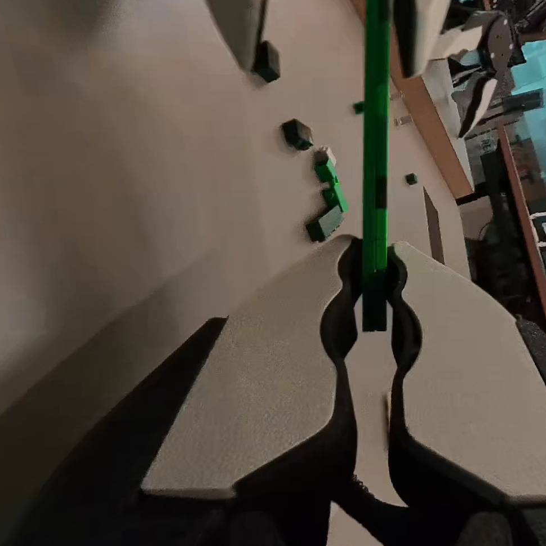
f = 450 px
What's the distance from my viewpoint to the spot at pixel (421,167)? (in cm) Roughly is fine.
Roughly 50 centimetres.

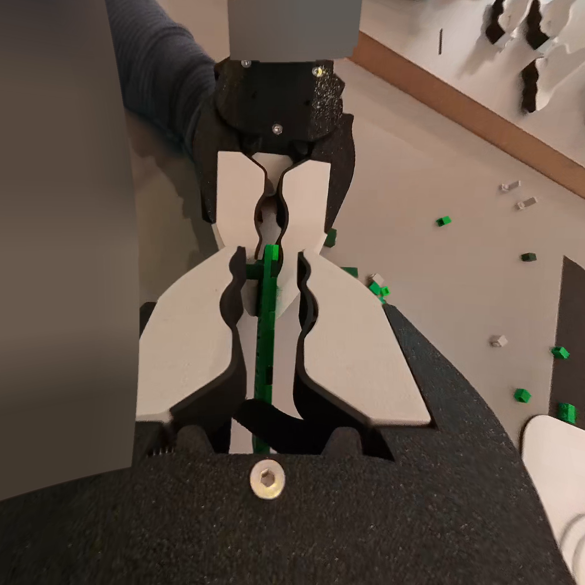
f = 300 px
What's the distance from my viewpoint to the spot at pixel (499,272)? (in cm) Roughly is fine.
Roughly 34 centimetres.

